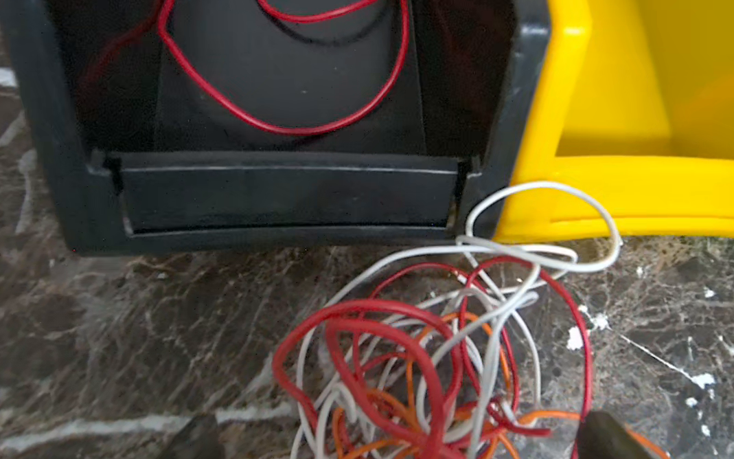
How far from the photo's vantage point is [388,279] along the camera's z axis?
16.7 cm

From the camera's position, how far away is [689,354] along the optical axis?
0.183 m

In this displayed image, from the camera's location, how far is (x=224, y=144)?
6.53 inches

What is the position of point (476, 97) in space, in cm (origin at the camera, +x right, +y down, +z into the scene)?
(3.2, -3.6, 13.0)

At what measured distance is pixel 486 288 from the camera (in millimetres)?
173

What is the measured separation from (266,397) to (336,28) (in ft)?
0.426

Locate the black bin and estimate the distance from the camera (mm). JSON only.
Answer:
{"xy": [31, 17], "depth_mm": 92}

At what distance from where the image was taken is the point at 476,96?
131mm

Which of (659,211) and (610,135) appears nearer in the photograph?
(659,211)

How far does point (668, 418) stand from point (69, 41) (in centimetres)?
22.1

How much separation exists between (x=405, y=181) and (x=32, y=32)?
0.089 meters

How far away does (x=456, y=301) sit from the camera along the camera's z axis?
17.0 cm

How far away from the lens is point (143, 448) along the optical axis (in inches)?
5.78

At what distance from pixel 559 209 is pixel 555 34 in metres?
0.054

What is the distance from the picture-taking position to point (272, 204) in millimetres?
130

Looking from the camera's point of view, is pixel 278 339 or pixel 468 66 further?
pixel 278 339

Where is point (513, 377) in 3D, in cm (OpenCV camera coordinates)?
(5.3, 4.9, 16.8)

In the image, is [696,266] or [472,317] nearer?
[472,317]
